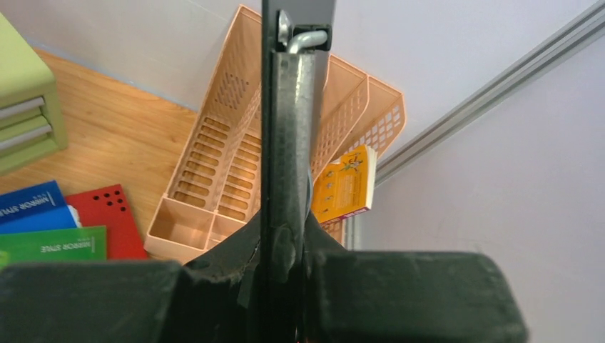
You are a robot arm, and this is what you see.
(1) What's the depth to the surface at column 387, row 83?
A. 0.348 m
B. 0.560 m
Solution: B
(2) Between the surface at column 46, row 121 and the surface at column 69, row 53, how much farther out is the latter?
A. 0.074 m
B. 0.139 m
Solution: B
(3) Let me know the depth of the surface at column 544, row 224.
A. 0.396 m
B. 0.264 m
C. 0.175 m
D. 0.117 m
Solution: A
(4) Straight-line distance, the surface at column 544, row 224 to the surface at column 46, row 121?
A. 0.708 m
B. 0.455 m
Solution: A
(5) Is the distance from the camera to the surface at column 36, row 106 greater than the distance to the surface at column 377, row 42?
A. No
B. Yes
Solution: A
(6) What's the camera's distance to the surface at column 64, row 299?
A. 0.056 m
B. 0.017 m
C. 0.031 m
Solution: C
